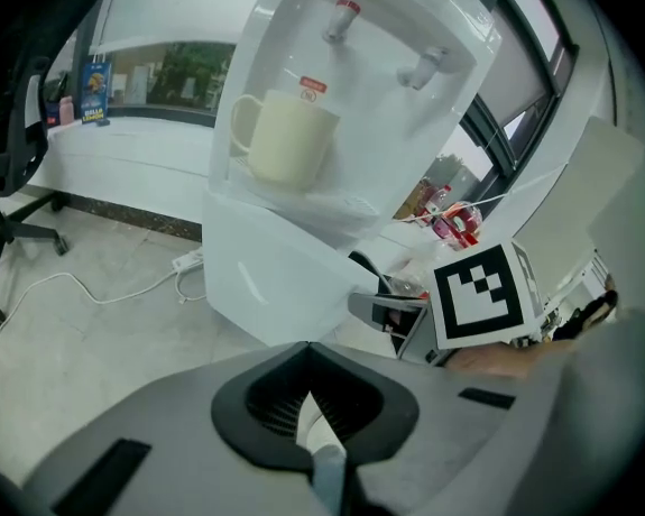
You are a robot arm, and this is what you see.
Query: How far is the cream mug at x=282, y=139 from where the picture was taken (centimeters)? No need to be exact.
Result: 14 cm
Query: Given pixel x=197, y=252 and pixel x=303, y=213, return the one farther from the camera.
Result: pixel x=197, y=252
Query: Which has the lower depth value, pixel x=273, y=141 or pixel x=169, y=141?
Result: pixel x=273, y=141
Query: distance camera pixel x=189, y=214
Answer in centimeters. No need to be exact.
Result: 50 cm
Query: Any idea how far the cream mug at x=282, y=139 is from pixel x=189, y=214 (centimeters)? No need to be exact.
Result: 57 cm
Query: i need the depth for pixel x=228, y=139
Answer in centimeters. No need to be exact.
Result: 17 cm
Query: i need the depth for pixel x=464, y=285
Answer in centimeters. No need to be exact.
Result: 10 cm
